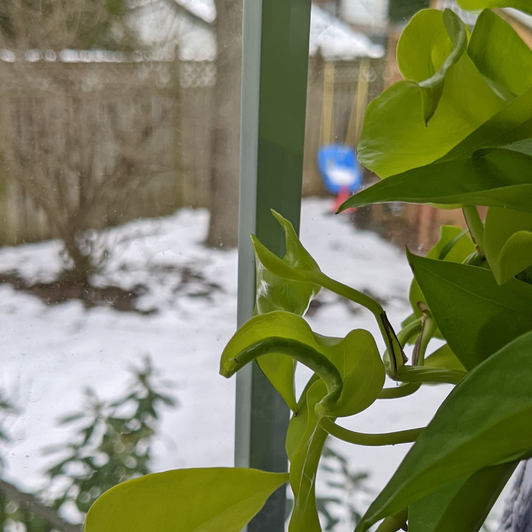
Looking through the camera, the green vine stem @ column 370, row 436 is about forty-three centimetres away.
